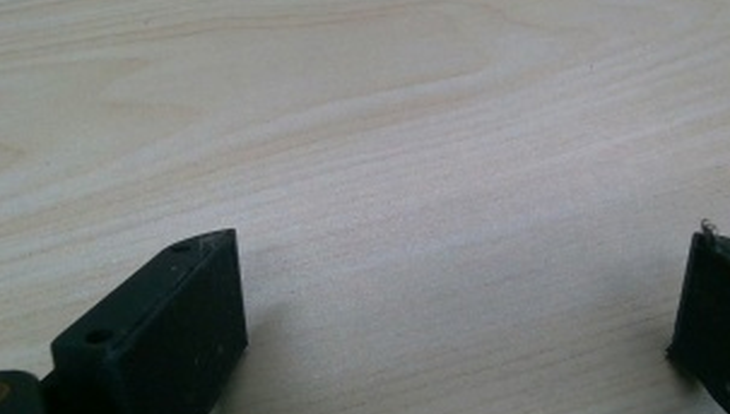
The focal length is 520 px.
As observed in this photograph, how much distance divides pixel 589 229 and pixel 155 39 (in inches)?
4.99

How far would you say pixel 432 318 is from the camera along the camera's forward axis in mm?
104

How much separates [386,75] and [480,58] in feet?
0.085

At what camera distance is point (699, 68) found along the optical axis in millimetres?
133

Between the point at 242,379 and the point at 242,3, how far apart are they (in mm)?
110

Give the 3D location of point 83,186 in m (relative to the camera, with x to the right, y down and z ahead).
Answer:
(-0.066, -0.005, 0.130)

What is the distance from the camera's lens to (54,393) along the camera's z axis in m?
0.064

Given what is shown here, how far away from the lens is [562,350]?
98mm

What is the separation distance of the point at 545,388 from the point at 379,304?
0.037 meters

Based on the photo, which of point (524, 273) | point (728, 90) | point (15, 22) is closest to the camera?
point (524, 273)

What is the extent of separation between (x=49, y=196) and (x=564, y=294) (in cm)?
11.9

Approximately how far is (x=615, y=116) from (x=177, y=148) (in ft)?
0.357

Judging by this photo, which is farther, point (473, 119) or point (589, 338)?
point (473, 119)

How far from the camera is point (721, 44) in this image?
13.6 centimetres

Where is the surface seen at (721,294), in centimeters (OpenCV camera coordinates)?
(5.4, 1.3, 7.4)

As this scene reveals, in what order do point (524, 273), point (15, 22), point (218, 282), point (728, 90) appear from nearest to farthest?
point (218, 282), point (524, 273), point (728, 90), point (15, 22)

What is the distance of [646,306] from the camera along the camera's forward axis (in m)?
0.101

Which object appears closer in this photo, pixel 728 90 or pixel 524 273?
pixel 524 273

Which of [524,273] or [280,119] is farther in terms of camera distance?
[280,119]

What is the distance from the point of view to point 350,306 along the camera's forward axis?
10.8cm

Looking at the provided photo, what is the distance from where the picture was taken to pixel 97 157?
0.440 feet

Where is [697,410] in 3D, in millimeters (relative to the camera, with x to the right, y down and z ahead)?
(62, 38, 90)

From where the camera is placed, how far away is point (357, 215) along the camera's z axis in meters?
0.119
